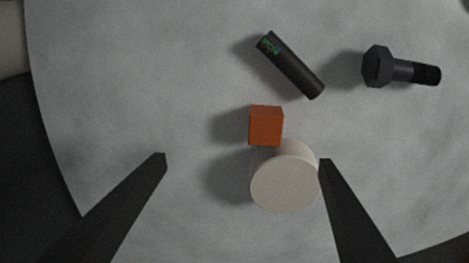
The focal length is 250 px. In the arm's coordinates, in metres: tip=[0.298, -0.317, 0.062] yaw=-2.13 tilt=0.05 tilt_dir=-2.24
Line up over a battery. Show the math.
Battery: at (290, 65)
Spot straight below the gripper: (246, 114)
Gap right in the image ≈ 0.028 m
Gap up in the image ≈ 0.038 m
Image right, in the arm's axes = (cos(yaw), sin(yaw)) = (cos(-2.13), sin(-2.13)) = (-0.531, -0.848)
Image up, in the arm's axes = (-sin(yaw), cos(yaw)) = (0.848, -0.531)
Move = gap right * image right + gap up * image up = 0.028 * (-0.531, -0.848) + 0.038 * (0.848, -0.531) = (0.017, -0.044) m
Target = tip + move = (0.298, -0.317) + (0.017, -0.044) = (0.315, -0.361) m
Distance to move = sqrt(0.017^2 + (-0.044)^2) = 0.047 m
Lined up already (within 0.02 m)? 0.047 >= 0.02, so no
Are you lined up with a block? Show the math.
Block: at (266, 125)
Spot straight below the gripper: (246, 114)
Gap right in the image ≈ 0.013 m
Gap up in the image ≈ 0.001 m
Image right, in the arm's axes = (cos(yaw), sin(yaw)) = (cos(-2.13), sin(-2.13)) = (-0.531, -0.848)
Image up, in the arm's axes = (-sin(yaw), cos(yaw)) = (0.848, -0.531)
Move = gap right * image right + gap up * image up = 0.013 * (-0.531, -0.848) + 0.001 * (0.848, -0.531) = (-0.006, -0.012) m
Target = tip + move = (0.298, -0.317) + (-0.006, -0.012) = (0.292, -0.329) m
Distance to move = sqrt((-0.006)^2 + (-0.012)^2) = 0.013 m
Lined up (within 0.02 m)? 0.013 < 0.02, so yes
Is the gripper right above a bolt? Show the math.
Bolt: at (384, 68)
Spot straight below the gripper: (246, 114)
Gap right in the image ≈ 0.086 m
Gap up in the image ≈ 0.038 m
Image right, in the arm's axes = (cos(yaw), sin(yaw)) = (cos(-2.13), sin(-2.13)) = (-0.531, -0.848)
Image up, in the arm's axes = (-sin(yaw), cos(yaw)) = (0.848, -0.531)
Move = gap right * image right + gap up * image up = 0.086 * (-0.531, -0.848) + 0.038 * (0.848, -0.531) = (-0.013, -0.093) m
Target = tip + move = (0.298, -0.317) + (-0.013, -0.093) = (0.285, -0.410) m
Distance to move = sqrt((-0.013)^2 + (-0.093)^2) = 0.094 m
Lined up (within 0.02 m)? 0.094 >= 0.02, so no
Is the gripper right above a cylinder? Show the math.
Cylinder: at (284, 177)
Spot straight below the gripper: (246, 114)
Gap right in the image ≈ 0.025 m
Gap up in the image ≈ -0.034 m
Image right, in the arm's axes = (cos(yaw), sin(yaw)) = (cos(-2.13), sin(-2.13)) = (-0.531, -0.848)
Image up, in the arm's axes = (-sin(yaw), cos(yaw)) = (0.848, -0.531)
Move = gap right * image right + gap up * image up = 0.025 * (-0.531, -0.848) + (-0.034) * (0.848, -0.531) = (-0.042, -0.003) m
Target = tip + move = (0.298, -0.317) + (-0.042, -0.003) = (0.256, -0.320) m
Distance to move = sqrt((-0.042)^2 + (-0.003)^2) = 0.042 m
Lined up (within 0.02 m)? 0.042 >= 0.02, so no
